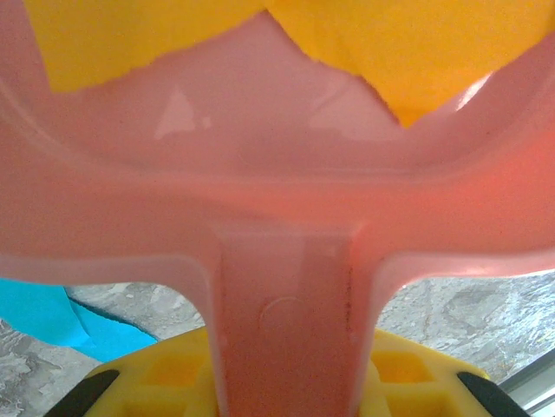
Estimate the real-world distance between the pink dustpan located at column 277, row 200 and the spot at pixel column 188, row 172.
A. 2 centimeters
B. 4 centimeters
C. 17 centimeters
D. 8 centimeters
A

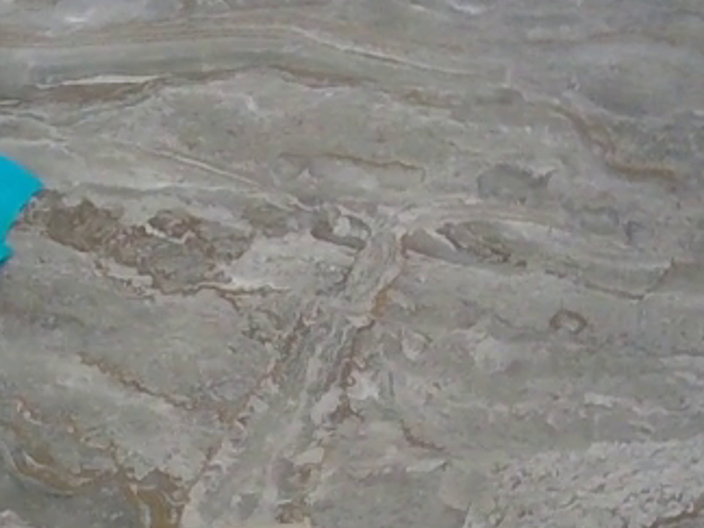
Estimate the real-world distance between the spot at pixel column 509, row 74 and the spot at pixel column 57, row 266.
A. 6 centimeters
B. 12 centimeters
C. 24 centimeters
D. 3 centimeters
C

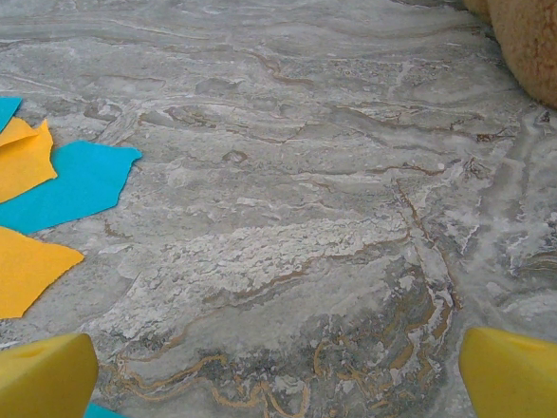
Estimate the real-world distance between the orange scrap located at column 8, row 270 and the cyan scrap located at column 74, row 189.
A. 3 centimeters
B. 9 centimeters
C. 16 centimeters
D. 5 centimeters
D

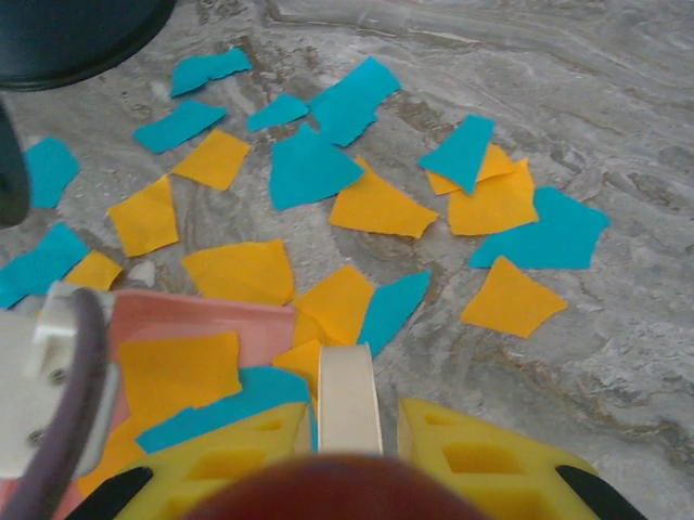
Estimate the real-world distance between the brush located at column 349, row 395 and the pan located at column 185, row 326.
A. 89 centimeters
B. 43 centimeters
C. 21 centimeters
D. 185 centimeters
C

